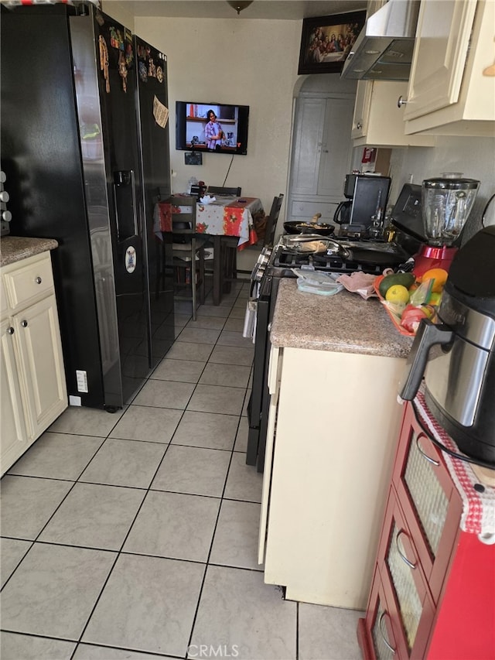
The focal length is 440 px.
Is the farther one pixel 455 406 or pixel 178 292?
pixel 178 292

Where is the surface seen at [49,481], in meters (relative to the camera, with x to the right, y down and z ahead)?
(-0.83, 0.64, 1.86)

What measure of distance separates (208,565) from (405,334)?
1.03m

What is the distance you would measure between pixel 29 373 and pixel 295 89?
157 inches

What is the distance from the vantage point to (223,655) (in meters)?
1.25

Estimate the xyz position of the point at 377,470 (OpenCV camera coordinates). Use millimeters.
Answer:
(362, 392, 1242)

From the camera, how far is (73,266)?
6.89ft

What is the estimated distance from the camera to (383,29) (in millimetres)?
1377

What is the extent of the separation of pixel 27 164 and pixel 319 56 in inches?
127

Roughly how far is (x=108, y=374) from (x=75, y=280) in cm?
50

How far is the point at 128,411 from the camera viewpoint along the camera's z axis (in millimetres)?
2375

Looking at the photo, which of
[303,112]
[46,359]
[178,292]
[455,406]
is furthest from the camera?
[303,112]

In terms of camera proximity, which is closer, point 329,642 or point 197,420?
point 329,642

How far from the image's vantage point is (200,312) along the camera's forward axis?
152 inches

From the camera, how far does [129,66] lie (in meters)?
2.13

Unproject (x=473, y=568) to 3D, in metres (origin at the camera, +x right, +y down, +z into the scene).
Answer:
(0.39, 0.41, 0.76)

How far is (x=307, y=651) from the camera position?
1.28 m

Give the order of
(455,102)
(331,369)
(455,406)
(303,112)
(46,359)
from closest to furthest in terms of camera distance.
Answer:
(455,406)
(455,102)
(331,369)
(46,359)
(303,112)

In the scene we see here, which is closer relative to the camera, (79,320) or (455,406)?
(455,406)

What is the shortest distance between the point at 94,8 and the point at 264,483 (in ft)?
6.31

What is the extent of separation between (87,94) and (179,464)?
1.64m

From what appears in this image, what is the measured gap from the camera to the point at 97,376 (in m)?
2.29

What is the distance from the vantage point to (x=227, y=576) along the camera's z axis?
4.86ft
